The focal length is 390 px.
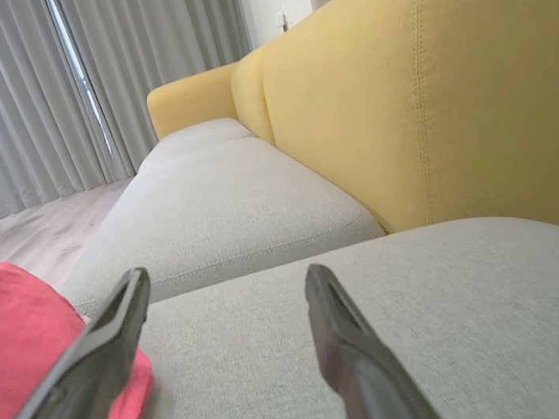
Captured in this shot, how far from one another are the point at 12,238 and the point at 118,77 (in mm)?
1660

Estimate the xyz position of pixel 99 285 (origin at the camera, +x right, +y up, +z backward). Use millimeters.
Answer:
(-285, -119, -574)

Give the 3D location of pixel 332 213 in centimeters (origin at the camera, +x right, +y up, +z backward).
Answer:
(8.4, -0.8, -64.7)

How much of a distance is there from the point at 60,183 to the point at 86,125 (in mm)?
605

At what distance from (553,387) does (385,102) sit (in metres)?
0.440

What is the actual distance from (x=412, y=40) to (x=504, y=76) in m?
0.121

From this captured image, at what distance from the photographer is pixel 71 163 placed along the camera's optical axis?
133.99 inches

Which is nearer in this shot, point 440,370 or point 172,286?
point 440,370

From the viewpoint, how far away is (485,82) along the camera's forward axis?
53.2cm

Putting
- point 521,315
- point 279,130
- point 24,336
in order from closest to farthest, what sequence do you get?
point 24,336 → point 521,315 → point 279,130

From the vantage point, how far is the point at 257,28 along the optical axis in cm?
292.6

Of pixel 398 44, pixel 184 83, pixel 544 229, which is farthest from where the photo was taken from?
pixel 184 83

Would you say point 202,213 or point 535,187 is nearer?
point 535,187

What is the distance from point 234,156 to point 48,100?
2892mm

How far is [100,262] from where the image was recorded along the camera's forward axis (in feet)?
2.070

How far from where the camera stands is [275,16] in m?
2.334

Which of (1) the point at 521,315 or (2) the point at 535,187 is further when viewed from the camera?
(2) the point at 535,187

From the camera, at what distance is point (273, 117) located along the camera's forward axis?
1494mm

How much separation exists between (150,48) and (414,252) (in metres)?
3.444

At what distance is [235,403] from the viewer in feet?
0.804

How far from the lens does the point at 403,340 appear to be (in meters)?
0.281

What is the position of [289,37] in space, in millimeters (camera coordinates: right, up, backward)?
(22, 477, -1141)

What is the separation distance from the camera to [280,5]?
216.5 centimetres
